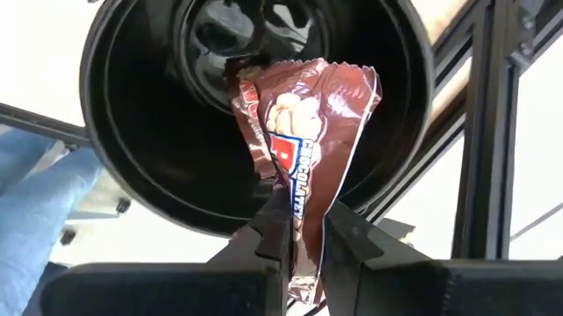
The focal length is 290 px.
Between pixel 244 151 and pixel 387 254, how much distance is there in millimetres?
156

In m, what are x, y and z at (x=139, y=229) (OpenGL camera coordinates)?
(-0.702, -0.373, -1.431)

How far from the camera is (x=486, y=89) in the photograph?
0.177 m

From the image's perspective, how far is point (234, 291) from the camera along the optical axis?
0.117 ft

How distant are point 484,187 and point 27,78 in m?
0.316

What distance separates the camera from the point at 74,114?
0.760ft

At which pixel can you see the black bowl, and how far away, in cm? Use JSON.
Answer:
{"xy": [141, 167], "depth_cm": 14.4}

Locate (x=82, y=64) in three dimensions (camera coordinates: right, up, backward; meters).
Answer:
(-0.070, 0.032, -0.101)

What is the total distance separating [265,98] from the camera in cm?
8.9

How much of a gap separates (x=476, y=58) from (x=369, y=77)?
0.505 ft

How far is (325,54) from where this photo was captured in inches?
8.57

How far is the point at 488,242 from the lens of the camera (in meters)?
0.150

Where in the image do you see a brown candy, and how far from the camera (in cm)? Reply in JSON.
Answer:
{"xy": [303, 132], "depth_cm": 8.6}

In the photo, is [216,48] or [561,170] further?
[561,170]

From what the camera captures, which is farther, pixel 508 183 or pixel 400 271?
pixel 508 183

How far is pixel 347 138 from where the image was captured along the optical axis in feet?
0.281

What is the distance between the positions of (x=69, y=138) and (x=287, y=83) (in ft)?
0.775

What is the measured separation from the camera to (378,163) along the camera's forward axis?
0.156m

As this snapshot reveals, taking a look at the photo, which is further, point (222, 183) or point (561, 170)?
point (561, 170)
